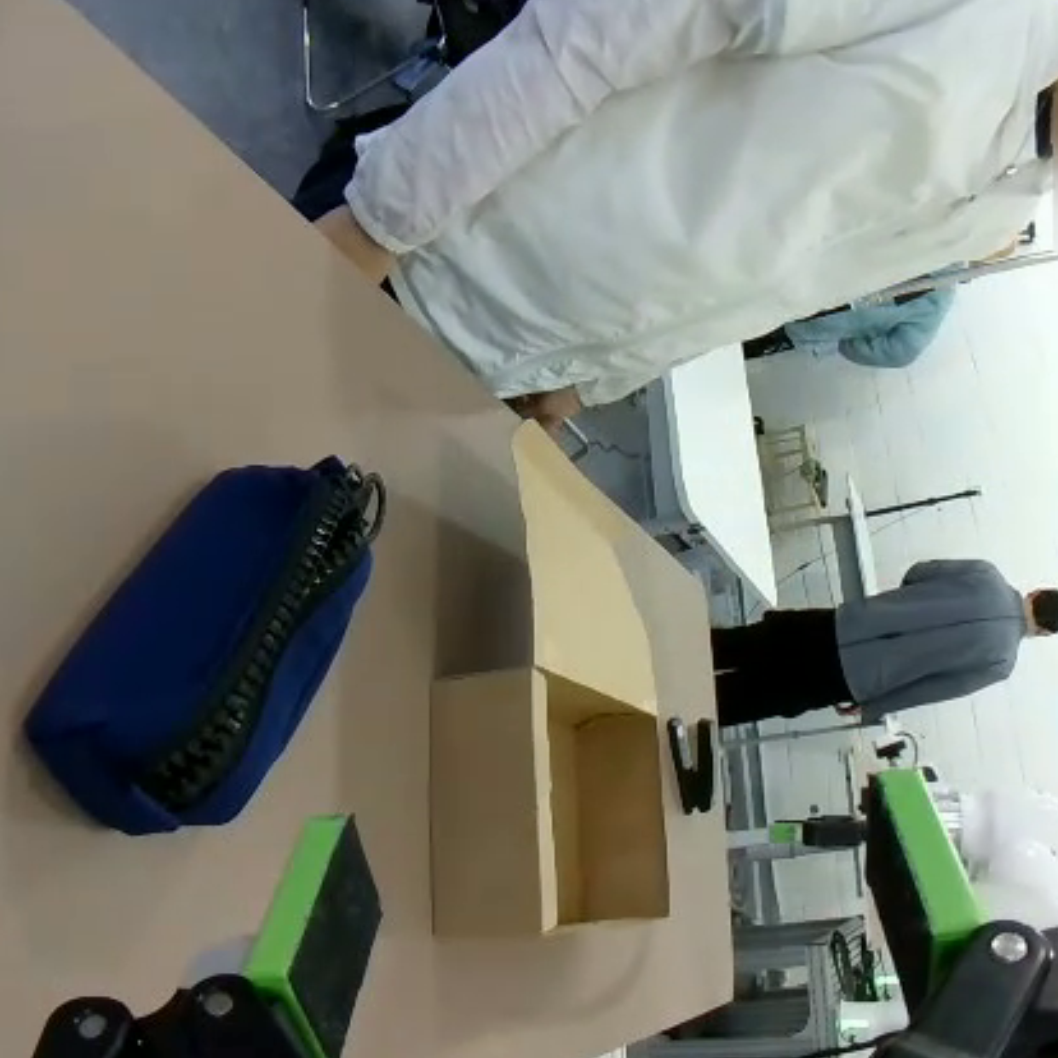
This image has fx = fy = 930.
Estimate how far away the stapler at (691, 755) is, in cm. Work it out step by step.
True size: about 11.2 cm
Edge pixels: (691, 724), (691, 813)
Apparent size = 813 - 724 = 89 px
Distance = focal length * true size / apparent size = 930 * 11.2 / 89 = 117.0 cm
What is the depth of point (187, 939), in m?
0.395
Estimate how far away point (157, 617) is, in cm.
37.1
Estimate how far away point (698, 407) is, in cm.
150.4
